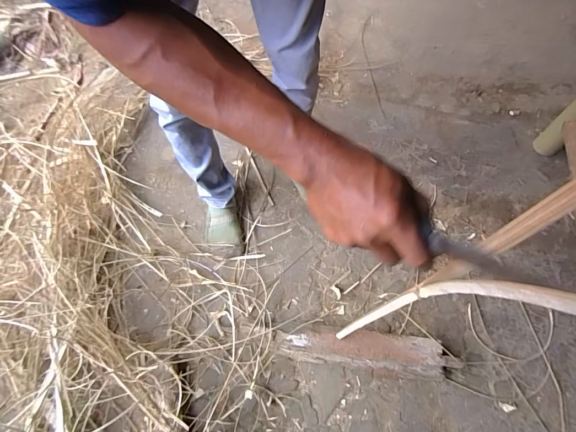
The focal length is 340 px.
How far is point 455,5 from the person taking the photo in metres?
1.32

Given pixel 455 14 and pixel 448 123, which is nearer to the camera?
pixel 448 123

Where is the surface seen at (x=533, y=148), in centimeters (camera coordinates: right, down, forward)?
(77.3, -21.3, 106.8)

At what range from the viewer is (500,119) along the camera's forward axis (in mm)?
1133

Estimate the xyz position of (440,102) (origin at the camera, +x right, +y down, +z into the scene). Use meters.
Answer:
(0.519, -0.385, 1.152)

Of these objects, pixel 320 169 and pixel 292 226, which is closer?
pixel 320 169

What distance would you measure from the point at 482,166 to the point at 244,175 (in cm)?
74.2

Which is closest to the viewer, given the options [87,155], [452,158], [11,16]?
[87,155]

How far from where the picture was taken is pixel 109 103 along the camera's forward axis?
3.415 feet

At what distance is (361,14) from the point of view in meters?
1.31

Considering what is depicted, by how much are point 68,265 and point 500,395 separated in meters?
1.07

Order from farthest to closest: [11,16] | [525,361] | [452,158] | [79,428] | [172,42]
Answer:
[11,16]
[452,158]
[525,361]
[79,428]
[172,42]

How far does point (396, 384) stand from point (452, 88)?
974mm

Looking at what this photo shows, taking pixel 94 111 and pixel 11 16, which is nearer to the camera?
pixel 94 111

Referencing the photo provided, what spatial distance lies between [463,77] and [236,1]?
895 millimetres

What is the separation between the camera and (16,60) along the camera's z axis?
45.84 inches

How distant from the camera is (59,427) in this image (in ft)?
2.33

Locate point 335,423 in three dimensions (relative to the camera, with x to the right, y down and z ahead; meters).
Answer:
(0.111, 0.480, 0.785)

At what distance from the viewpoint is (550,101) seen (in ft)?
3.74

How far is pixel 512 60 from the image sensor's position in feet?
4.00

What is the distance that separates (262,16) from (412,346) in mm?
777

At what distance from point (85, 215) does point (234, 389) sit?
0.58 m

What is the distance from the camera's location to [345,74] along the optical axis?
120.7 cm
